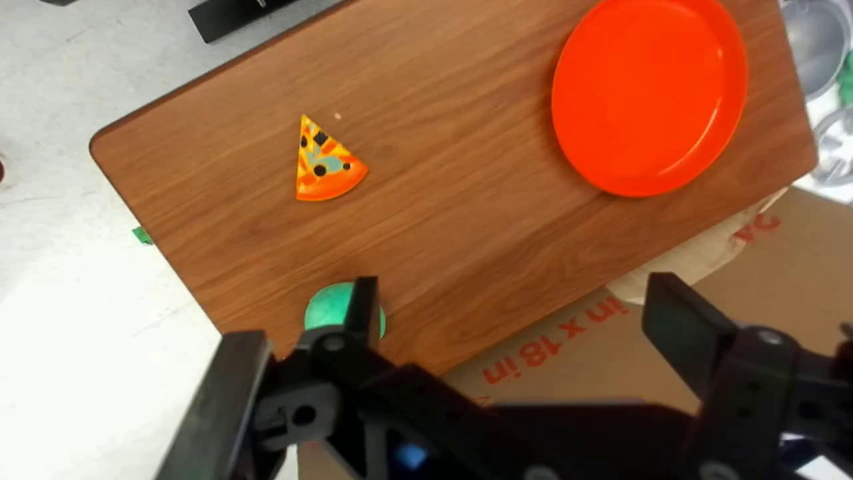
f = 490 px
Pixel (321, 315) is 4.9 cm above the tabletop.
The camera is 43.1 cm above the tabletop.
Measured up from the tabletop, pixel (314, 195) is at 1.5 cm.
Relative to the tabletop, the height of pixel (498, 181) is 0.0 cm.
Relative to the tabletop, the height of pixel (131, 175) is 0.0 cm.
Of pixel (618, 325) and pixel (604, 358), pixel (604, 358) is higher.
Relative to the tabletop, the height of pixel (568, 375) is 6.6 cm.
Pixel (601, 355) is 6.2 cm above the tabletop.
